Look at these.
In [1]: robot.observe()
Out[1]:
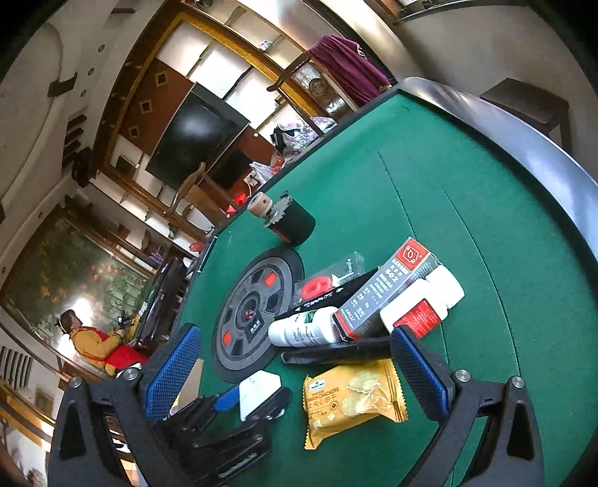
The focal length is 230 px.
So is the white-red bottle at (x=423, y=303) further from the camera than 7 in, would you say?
No.
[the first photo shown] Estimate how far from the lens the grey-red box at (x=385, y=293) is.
About 6.2 in.
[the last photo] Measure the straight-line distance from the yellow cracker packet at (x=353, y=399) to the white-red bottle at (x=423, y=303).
About 3.0 in.
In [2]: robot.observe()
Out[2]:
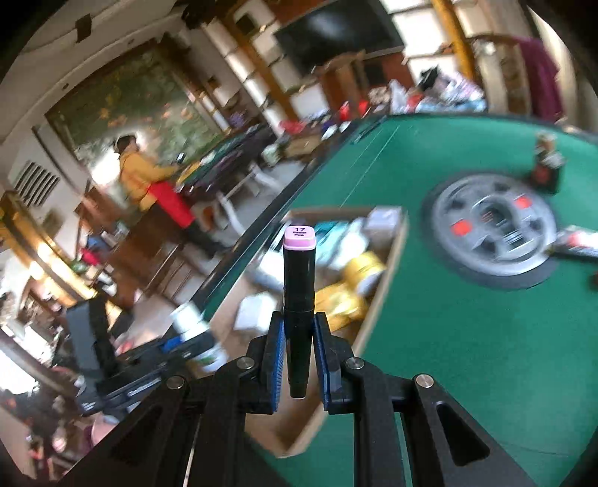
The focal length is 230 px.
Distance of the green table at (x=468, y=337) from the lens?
About 6.5 in.
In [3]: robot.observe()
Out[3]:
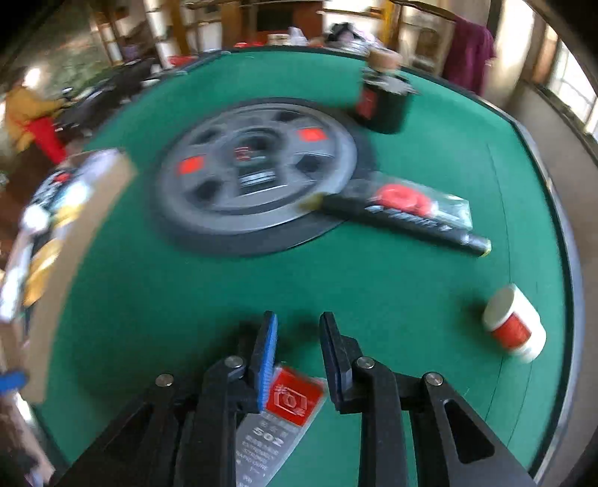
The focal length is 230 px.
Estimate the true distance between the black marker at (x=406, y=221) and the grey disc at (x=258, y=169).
About 5.0 in.
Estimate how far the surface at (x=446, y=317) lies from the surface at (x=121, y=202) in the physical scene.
About 12.1 in.
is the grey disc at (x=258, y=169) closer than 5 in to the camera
No.
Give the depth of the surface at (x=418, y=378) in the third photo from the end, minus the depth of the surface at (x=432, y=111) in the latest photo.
-6.5 in.
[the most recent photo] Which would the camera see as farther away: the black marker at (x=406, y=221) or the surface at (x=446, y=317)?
The black marker at (x=406, y=221).
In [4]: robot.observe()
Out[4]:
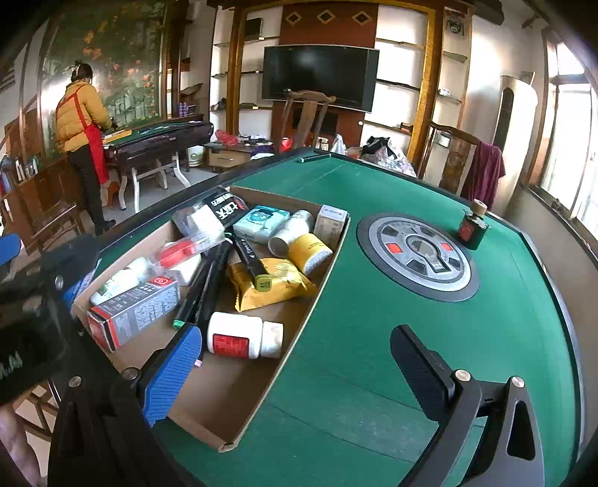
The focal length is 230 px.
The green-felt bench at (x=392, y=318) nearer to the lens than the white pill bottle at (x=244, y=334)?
No.
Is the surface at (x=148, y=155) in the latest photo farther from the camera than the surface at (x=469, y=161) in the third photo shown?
Yes.
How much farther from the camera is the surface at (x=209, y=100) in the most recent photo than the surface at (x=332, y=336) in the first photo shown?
85.7 in.
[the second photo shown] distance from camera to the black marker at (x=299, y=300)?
About 4.0 in.
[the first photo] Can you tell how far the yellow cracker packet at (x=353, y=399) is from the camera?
About 5.1 in.
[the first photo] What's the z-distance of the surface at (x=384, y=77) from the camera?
About 29.2 in.
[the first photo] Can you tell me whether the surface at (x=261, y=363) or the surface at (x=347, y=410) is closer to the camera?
The surface at (x=347, y=410).
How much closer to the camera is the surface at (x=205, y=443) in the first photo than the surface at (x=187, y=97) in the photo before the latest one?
6.2 in.
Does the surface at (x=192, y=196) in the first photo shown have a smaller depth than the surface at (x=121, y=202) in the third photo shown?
No.
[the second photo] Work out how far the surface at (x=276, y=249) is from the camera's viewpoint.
About 12.5 in.
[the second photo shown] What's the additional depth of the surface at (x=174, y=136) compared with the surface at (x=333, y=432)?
About 90.3 in.
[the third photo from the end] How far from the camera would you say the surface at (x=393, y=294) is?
About 9.5 in.
